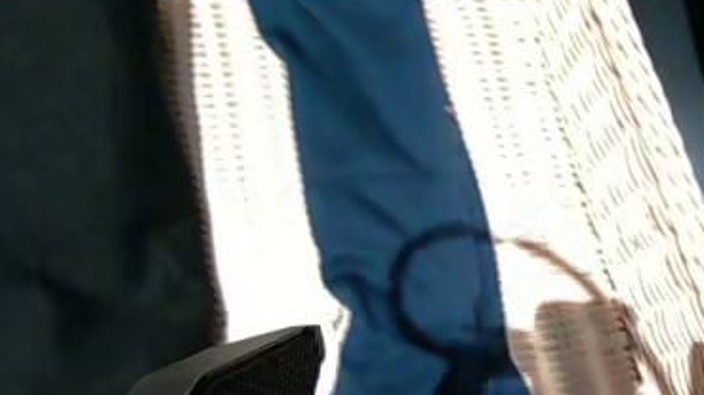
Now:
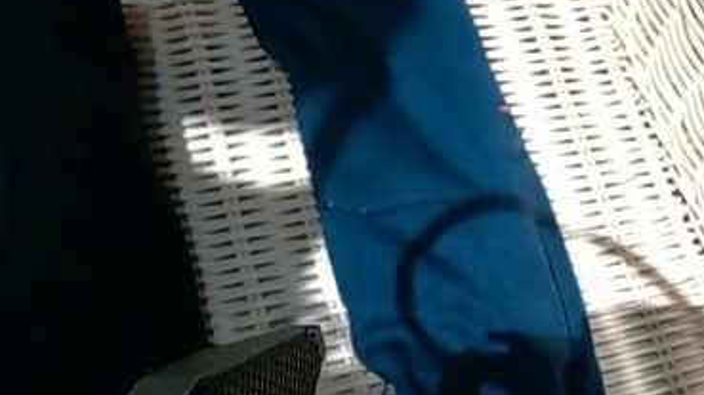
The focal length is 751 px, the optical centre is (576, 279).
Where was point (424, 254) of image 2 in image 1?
[380, 214]
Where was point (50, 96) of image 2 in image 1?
[101, 65]
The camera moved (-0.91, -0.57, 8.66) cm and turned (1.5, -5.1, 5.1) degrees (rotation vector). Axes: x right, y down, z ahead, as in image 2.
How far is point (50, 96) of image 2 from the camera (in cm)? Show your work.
Match in image 1: (101, 65)
Lens distortion: too large to triangulate
Estimated depth ≈ 22.1 cm
